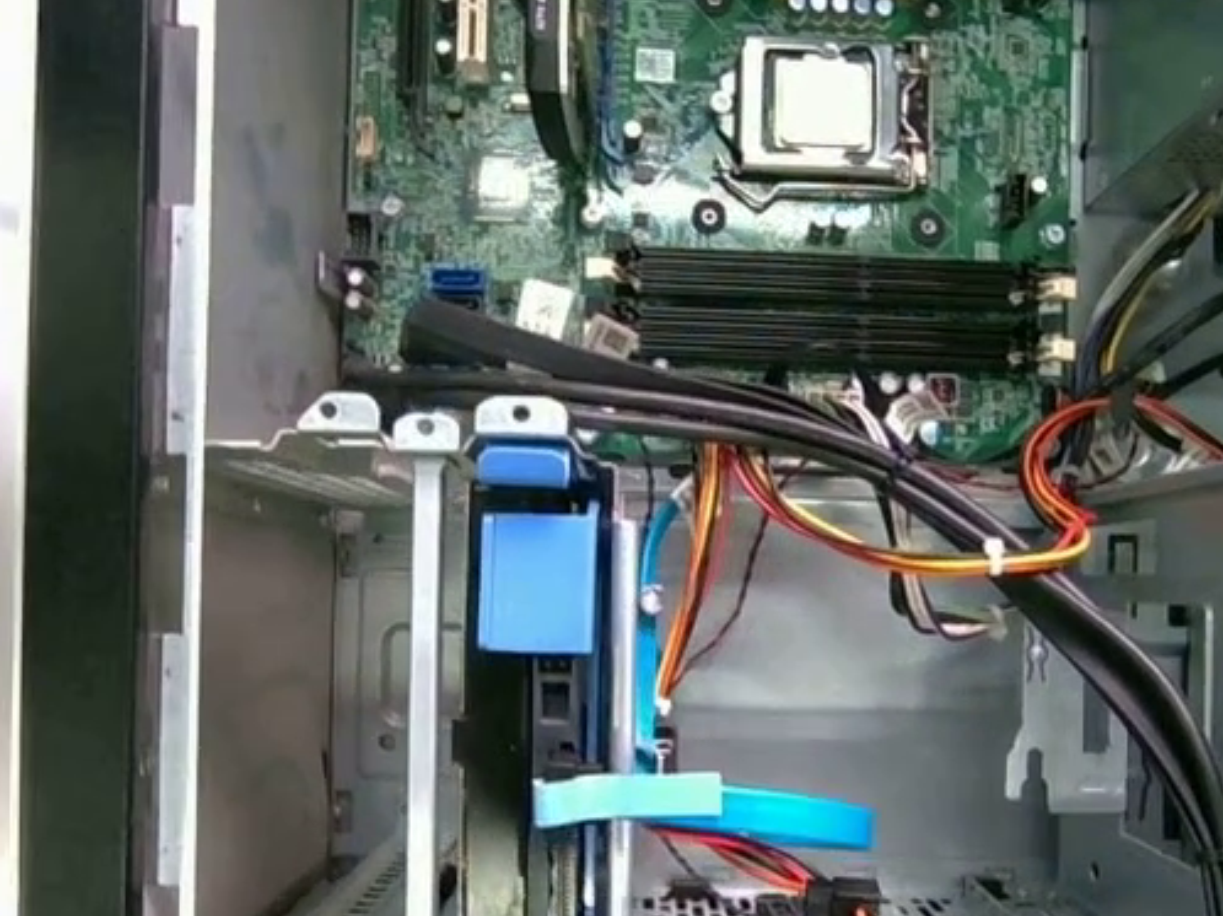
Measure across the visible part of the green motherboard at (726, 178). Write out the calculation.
Physical size ≈ 24.3 cm
Edge pixels: (349, 178), (1064, 178)
Apparent size = 1064 - 349 = 715 px
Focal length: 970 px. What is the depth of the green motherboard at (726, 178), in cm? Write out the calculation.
Depth = focal length * physical size / apparent size = 970 * 24.3 / 715 = 33.0 cm
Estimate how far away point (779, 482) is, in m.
0.34
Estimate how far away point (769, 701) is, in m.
0.34
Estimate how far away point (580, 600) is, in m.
0.18
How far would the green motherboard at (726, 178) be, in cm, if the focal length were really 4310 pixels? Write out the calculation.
Depth = focal length * physical size / apparent size = 4310 * 24.3 / 715 = 146.5 cm
